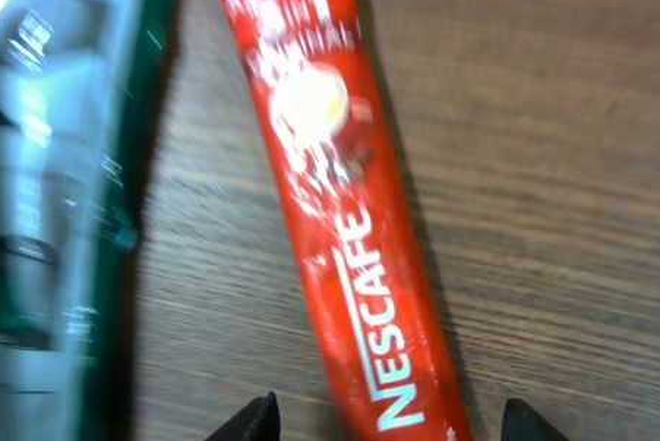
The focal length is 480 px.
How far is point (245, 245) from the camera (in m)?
0.116
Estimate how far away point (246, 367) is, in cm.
11.4
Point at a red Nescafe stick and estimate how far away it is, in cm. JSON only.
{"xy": [351, 279], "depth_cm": 10.3}
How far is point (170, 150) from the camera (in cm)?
11.9
